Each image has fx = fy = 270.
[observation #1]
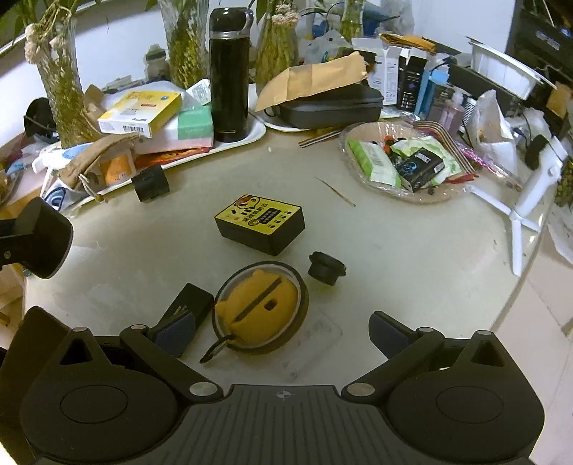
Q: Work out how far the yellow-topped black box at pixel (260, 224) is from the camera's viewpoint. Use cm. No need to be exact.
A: About 26 cm.
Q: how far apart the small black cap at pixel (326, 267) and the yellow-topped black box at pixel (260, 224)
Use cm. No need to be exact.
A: About 8 cm.
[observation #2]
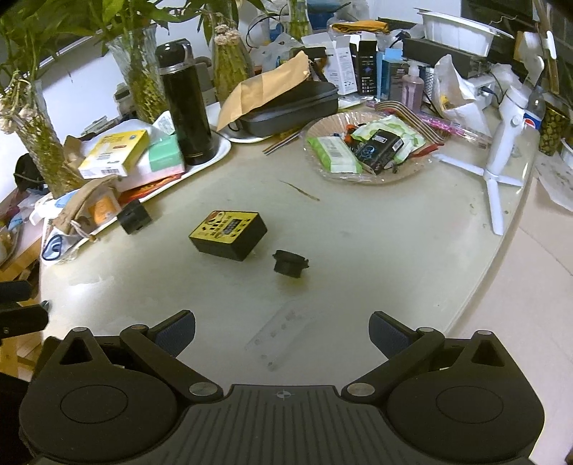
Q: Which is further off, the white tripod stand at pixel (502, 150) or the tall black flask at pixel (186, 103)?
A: The tall black flask.
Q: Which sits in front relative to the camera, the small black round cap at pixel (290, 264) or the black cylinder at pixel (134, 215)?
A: The small black round cap.
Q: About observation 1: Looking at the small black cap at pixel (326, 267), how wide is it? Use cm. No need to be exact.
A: About 3 cm.
